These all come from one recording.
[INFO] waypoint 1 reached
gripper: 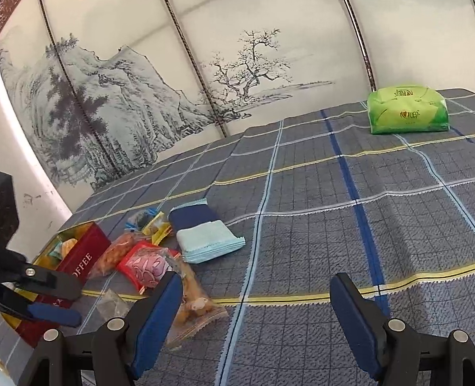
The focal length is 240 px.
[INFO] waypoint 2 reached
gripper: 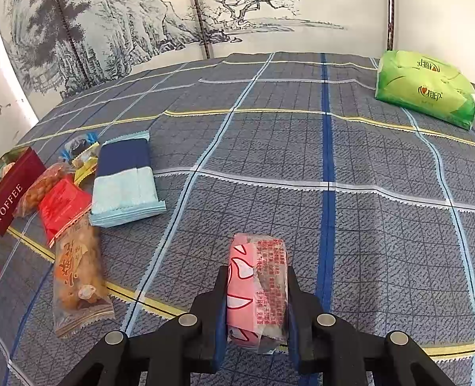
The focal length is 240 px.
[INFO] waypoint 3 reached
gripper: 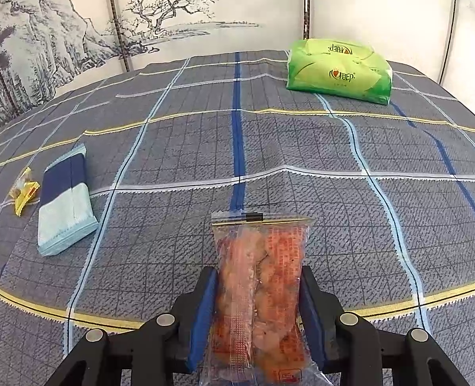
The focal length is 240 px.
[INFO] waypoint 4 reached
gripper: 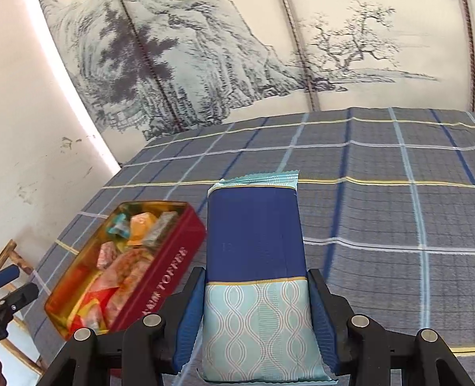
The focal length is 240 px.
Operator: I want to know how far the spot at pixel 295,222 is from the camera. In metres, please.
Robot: 0.130 meters.
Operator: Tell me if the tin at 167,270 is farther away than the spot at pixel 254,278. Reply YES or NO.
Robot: YES.
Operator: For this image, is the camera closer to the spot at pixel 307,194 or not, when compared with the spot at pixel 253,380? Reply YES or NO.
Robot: NO.
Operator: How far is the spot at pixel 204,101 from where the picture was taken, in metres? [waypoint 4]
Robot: 0.797 meters.
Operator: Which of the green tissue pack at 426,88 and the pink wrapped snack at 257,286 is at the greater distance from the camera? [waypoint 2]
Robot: The green tissue pack.
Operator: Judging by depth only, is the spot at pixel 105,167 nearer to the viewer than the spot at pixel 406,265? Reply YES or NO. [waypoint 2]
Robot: NO.
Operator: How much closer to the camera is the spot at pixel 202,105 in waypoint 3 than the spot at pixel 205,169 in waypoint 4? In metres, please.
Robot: 0.215 meters.
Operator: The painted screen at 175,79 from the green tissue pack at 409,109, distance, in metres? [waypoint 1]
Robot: 0.684 meters.
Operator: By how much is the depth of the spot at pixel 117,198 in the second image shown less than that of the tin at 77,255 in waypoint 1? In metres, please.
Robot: 0.136 meters.
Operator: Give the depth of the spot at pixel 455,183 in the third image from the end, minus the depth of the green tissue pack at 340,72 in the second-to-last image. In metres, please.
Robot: -0.106 meters.
